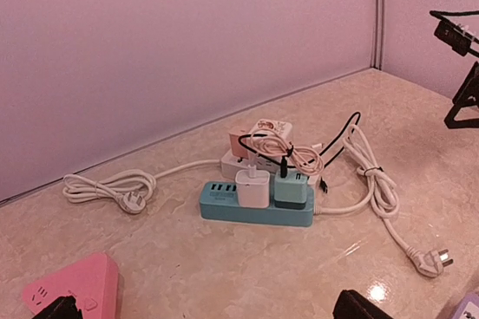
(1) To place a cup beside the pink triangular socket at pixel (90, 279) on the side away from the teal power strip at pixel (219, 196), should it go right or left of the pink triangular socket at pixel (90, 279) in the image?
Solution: left
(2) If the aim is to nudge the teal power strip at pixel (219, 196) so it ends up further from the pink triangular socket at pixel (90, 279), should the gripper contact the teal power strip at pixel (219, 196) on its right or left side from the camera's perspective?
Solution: left
